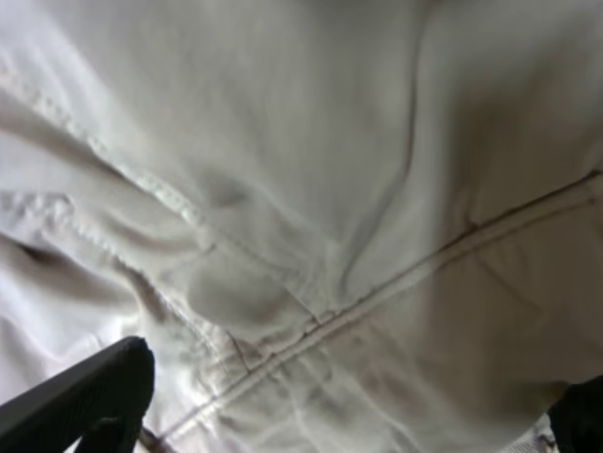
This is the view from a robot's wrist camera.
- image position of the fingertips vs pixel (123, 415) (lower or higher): higher
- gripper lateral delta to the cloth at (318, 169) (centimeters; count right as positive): -0.6
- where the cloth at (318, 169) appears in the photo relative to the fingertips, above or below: above
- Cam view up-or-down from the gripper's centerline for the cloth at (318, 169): up
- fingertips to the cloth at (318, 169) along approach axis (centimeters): 1.8
